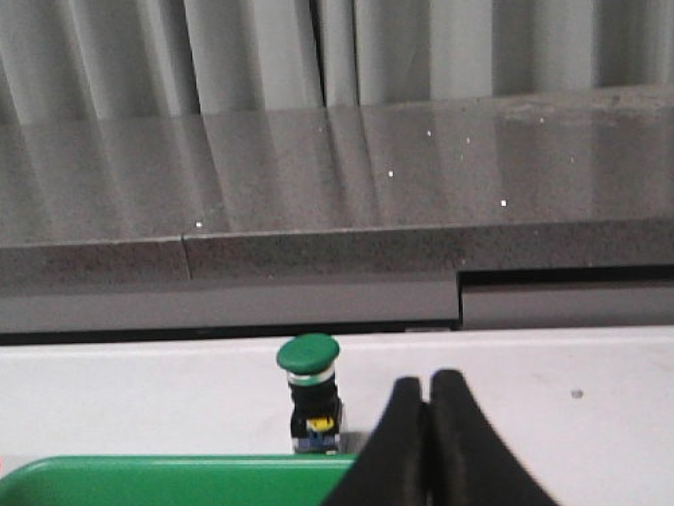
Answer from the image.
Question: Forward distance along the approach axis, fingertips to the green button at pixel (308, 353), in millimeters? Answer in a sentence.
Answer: The forward offset of the green button at pixel (308, 353) from the gripper's fingertips along the approach axis is 251 mm.

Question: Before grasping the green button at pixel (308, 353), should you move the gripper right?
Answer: no

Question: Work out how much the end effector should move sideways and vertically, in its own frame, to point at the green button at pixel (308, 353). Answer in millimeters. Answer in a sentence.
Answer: In the gripper's frame, pointing the fingers straight at the green button at pixel (308, 353) calls for a shift of 73 mm to the left and 131 mm down.

